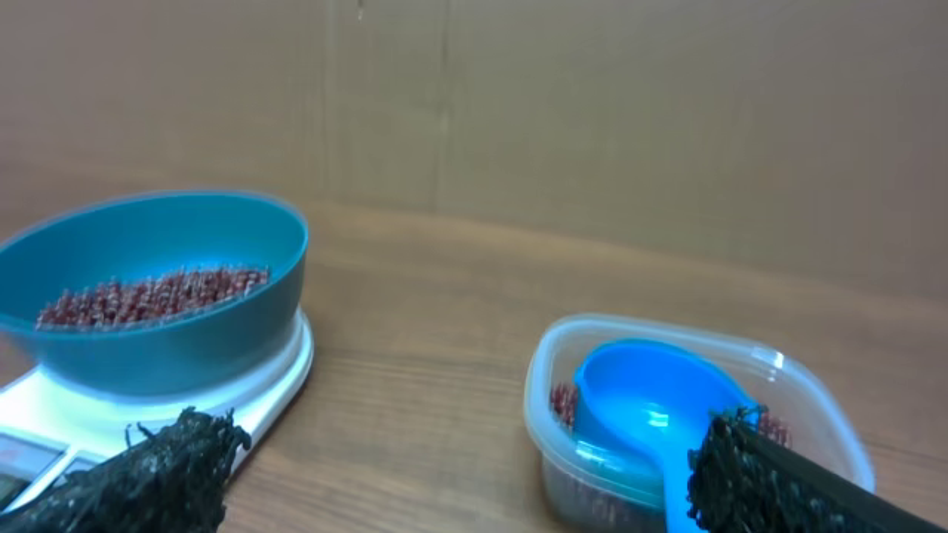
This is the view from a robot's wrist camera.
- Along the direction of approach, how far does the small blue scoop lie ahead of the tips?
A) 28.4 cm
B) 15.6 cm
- B) 15.6 cm
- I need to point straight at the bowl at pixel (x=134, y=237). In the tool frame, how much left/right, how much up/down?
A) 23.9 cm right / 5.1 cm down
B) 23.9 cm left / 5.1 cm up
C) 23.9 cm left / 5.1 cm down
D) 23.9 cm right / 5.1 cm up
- C) 23.9 cm left / 5.1 cm down
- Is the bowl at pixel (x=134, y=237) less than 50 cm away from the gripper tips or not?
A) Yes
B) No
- A) Yes
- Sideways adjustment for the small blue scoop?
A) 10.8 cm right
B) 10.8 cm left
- A) 10.8 cm right
